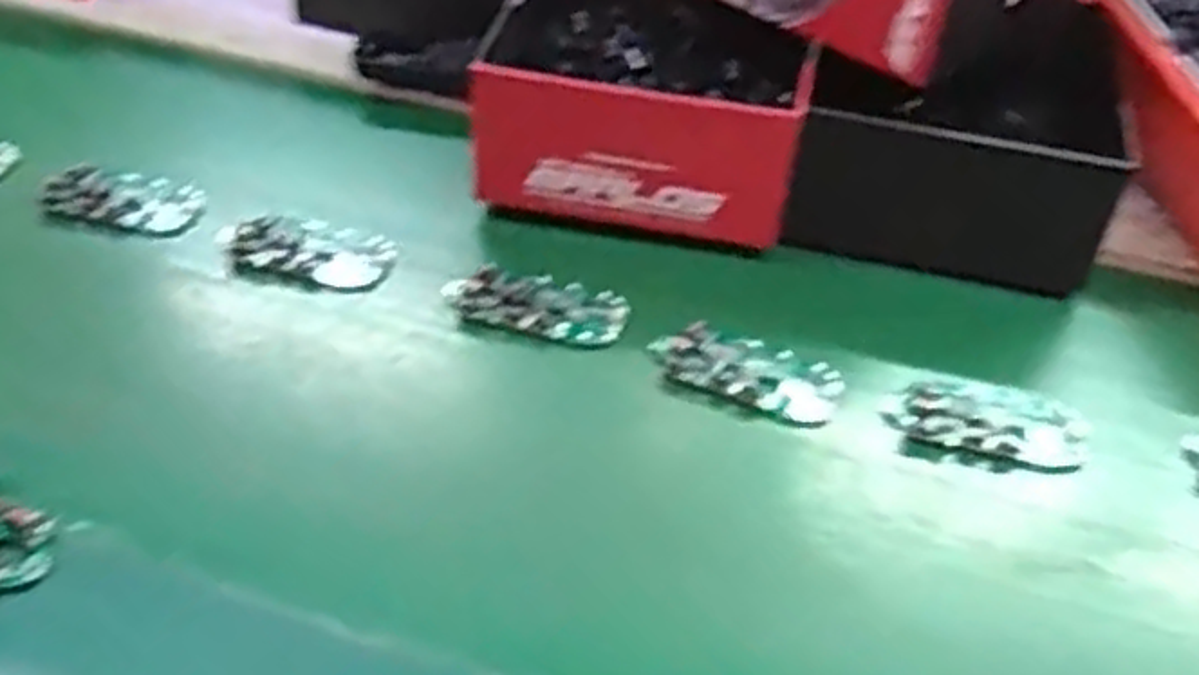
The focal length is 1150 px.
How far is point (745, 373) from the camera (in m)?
0.602
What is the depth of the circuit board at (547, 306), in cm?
64.3
